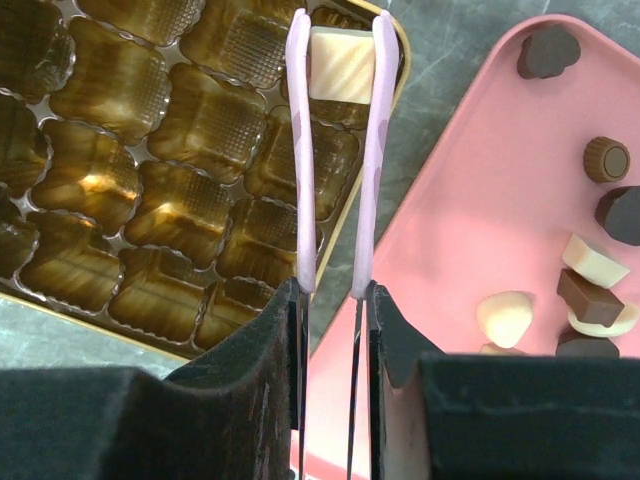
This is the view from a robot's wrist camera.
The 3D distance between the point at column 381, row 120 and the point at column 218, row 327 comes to 5.7 inches.
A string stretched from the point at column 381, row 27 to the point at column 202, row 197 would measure 5.3 inches.
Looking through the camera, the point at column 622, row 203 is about 8.5 inches away.
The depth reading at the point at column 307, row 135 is 5.6 inches.
